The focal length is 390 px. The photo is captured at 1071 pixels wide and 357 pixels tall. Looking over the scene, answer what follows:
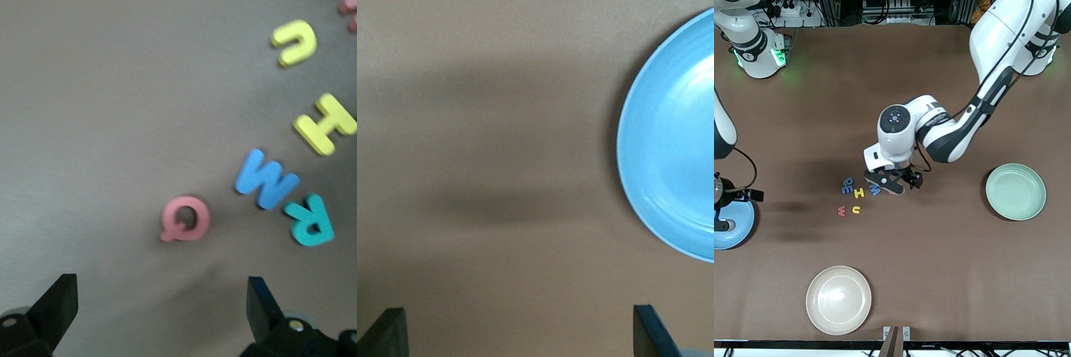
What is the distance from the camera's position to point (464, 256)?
1.147ft

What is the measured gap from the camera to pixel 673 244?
11.70 inches

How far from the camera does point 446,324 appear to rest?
1.235ft

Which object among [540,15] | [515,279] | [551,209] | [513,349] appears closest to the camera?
[540,15]

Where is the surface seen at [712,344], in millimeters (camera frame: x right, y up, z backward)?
(164, -154, -352)

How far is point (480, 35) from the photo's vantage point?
28.8 centimetres

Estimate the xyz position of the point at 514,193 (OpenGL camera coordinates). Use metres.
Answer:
(-0.017, -0.012, -0.325)

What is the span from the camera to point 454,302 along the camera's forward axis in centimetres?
36.7

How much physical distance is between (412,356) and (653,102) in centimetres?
33.7

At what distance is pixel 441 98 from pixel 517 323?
0.715 ft

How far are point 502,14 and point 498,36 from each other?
0.016m

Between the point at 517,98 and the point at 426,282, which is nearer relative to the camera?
the point at 517,98

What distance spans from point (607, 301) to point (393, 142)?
0.233 meters

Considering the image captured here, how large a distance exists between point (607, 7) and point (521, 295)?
0.254 metres

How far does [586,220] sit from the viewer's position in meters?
0.326

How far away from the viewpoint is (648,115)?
11.12 inches

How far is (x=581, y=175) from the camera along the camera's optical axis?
1.030 feet

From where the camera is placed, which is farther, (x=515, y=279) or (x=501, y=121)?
(x=515, y=279)

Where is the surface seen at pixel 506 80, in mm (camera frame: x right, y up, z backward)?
(-22, 76, -296)

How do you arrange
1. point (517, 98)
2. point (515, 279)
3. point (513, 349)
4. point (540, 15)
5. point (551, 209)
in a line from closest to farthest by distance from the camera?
point (540, 15), point (517, 98), point (551, 209), point (515, 279), point (513, 349)

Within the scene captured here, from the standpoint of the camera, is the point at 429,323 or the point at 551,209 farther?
the point at 429,323

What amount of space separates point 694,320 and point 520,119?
23.8 cm

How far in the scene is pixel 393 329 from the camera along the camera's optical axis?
0.137 m
